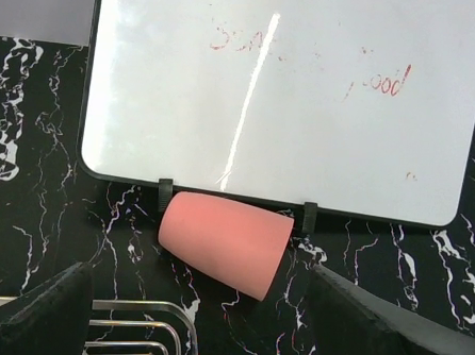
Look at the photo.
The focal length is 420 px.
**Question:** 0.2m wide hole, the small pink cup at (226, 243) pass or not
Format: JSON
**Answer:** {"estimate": true}

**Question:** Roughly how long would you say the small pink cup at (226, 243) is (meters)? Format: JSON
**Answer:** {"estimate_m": 0.105}

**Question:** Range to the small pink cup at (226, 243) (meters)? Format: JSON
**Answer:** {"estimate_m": 0.345}

